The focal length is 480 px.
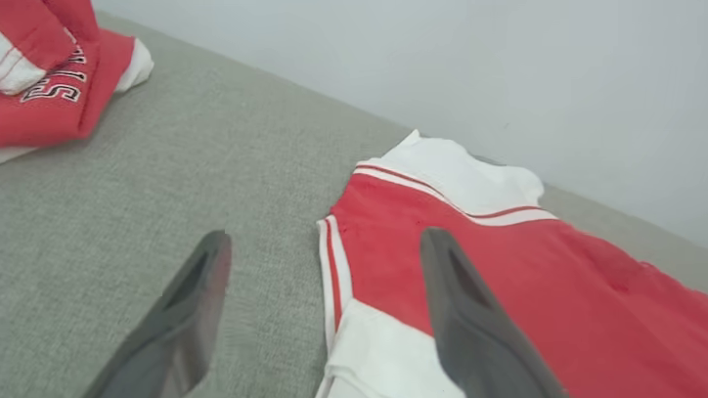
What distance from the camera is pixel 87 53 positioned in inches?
9.88

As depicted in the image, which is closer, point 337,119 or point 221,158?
point 221,158

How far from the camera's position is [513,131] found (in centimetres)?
64.5

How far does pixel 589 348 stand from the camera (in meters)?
0.269

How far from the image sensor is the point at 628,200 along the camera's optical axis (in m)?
0.695

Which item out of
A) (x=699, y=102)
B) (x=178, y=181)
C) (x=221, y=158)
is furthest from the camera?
(x=699, y=102)

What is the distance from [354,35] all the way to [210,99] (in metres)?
0.296

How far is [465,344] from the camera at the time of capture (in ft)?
0.271

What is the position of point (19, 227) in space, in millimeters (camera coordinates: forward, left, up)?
(189, 143, -12)

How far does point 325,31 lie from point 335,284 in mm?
427

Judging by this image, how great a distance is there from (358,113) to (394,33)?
0.200 metres

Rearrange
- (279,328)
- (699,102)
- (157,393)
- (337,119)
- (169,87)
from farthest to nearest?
1. (699,102)
2. (337,119)
3. (169,87)
4. (279,328)
5. (157,393)

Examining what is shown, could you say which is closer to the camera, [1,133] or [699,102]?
[1,133]

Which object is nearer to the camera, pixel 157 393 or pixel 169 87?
pixel 157 393

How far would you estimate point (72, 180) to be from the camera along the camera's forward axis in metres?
0.220

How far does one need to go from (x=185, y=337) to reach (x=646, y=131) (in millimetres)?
711

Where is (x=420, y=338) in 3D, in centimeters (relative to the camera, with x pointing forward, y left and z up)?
(20.9, -2.9, -6.2)

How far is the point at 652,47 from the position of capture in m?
0.596

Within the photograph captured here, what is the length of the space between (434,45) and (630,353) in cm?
42.2

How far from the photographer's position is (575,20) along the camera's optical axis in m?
0.580

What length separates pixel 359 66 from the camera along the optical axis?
601mm

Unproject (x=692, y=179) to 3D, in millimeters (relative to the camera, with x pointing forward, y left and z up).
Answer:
(680, -471, 27)

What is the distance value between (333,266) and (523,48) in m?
0.470
